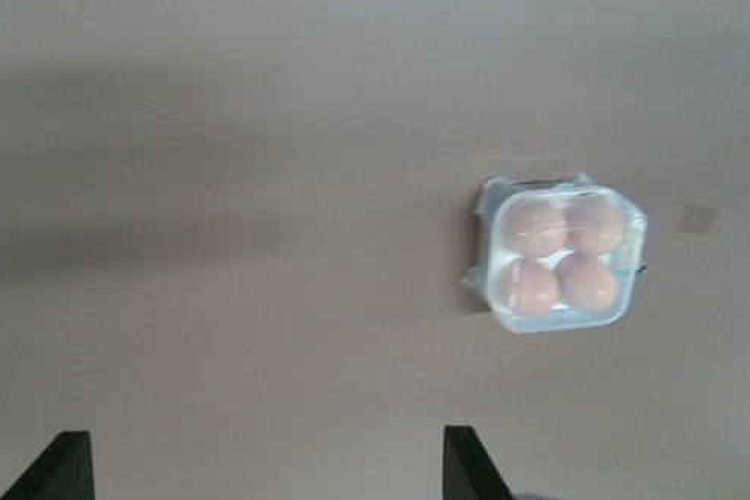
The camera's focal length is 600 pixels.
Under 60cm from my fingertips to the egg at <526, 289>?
yes
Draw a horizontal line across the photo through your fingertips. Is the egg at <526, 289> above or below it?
above
